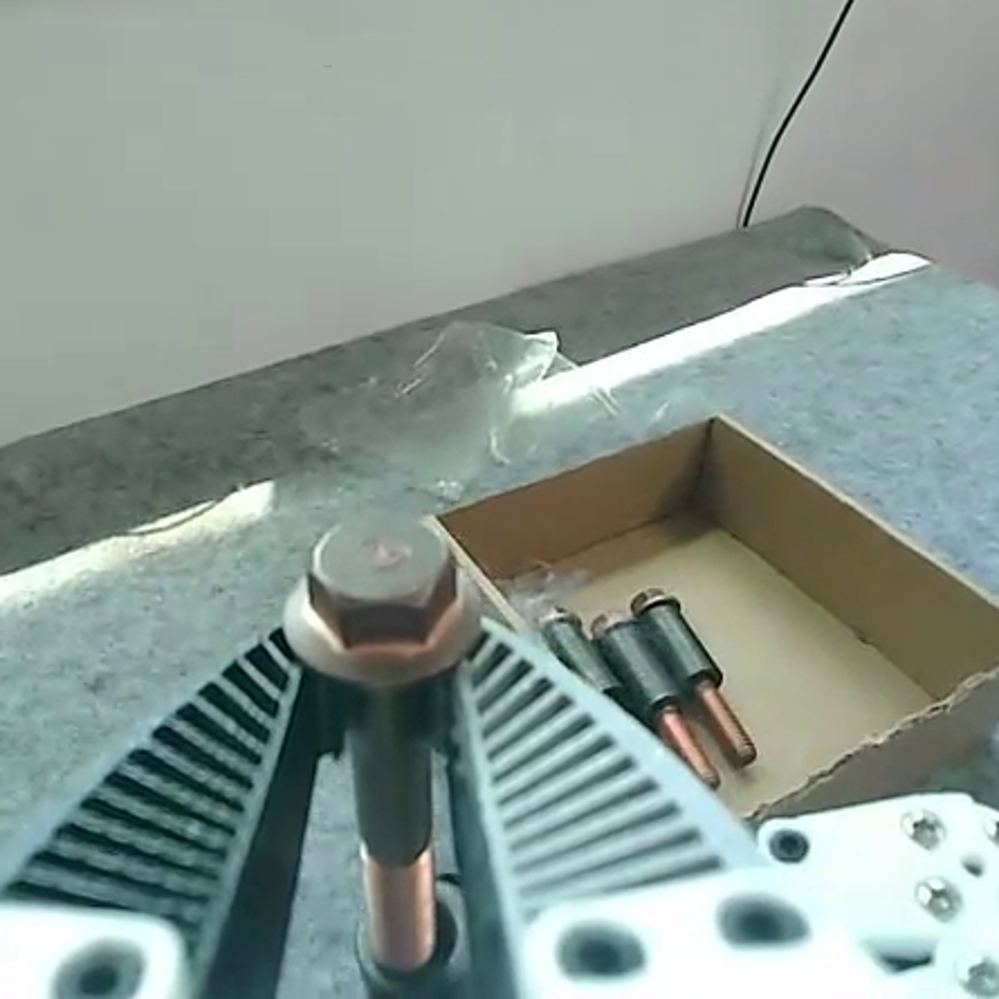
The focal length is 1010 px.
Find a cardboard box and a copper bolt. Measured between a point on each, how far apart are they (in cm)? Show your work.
Cardboard box: at (869, 661), depth ≈ 38.4 cm
Copper bolt: at (723, 723), depth ≈ 34.6 cm
Gap in the image plane ≈ 6.8 cm
Depth gap = 38.4 - 34.6 = 3.8 cm
Total distance = √(gap in the image plane² + depth gap²) = √(6.8² + 3.8²) = 7.8 cm
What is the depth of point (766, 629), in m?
0.397
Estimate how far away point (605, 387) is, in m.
0.548
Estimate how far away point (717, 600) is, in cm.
41.1
